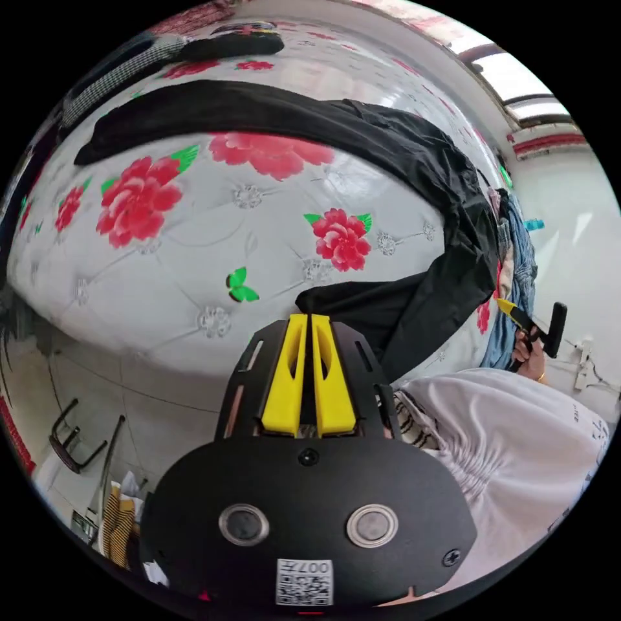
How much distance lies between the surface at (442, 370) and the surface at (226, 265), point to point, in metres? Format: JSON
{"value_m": 0.366}

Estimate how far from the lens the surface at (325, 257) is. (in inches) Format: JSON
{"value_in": 7.1}

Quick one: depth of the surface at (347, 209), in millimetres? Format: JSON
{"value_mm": 186}

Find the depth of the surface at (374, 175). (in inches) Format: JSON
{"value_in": 7.7}

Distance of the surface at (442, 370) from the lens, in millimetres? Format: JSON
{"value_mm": 271}

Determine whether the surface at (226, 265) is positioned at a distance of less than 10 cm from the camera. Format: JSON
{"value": false}

